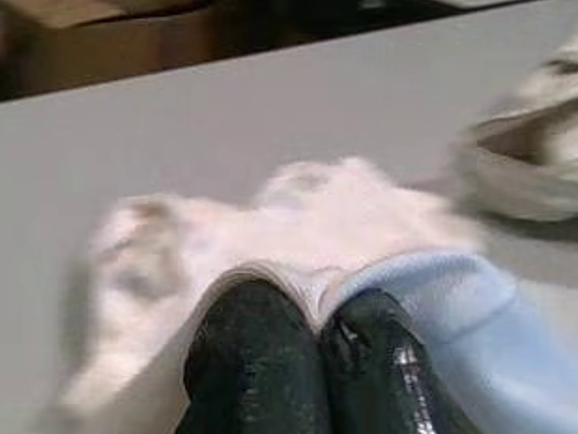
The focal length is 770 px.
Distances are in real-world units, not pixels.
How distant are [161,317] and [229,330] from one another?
32.9 cm

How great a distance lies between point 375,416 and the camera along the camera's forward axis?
0.228ft

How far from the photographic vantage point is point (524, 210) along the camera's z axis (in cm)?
58.5

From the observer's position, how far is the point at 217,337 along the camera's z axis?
80mm

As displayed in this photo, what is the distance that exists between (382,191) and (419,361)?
1.695 feet

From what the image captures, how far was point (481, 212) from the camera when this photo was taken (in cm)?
62.3

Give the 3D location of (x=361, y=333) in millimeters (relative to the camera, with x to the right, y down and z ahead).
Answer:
(8, 13, 82)

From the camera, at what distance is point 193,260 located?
44.9 centimetres

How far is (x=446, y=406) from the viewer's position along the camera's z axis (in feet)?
0.237

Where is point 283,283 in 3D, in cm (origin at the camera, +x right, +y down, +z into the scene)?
(-0.1, 0.8, 9.3)

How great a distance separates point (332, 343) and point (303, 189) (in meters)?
0.482

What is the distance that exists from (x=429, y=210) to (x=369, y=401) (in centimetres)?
52.7

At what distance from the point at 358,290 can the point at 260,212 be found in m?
0.443

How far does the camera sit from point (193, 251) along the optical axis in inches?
18.16

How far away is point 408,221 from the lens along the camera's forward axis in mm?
562

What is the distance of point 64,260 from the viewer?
0.496 metres

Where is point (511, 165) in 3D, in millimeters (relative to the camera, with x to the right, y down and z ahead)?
(164, -37, 574)
